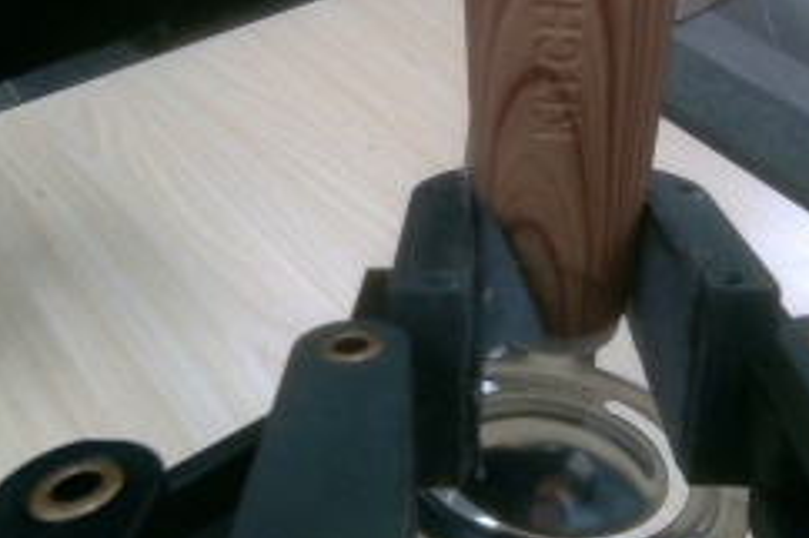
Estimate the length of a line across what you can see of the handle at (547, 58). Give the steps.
True size ≈ 2.3 cm
Opposite edges: (469, 58), (666, 58)
Apparent size = 666 − 469 = 197 px
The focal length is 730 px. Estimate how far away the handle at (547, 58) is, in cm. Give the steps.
Distance = focal length × true size ÷ apparent size = 730 × 2.3 ÷ 197 = 8.5 cm
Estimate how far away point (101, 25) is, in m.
1.195
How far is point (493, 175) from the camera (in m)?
0.091
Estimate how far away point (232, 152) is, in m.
0.505
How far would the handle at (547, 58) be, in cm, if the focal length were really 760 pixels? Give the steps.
Distance = focal length × true size ÷ apparent size = 760 × 2.3 ÷ 197 = 8.9 cm
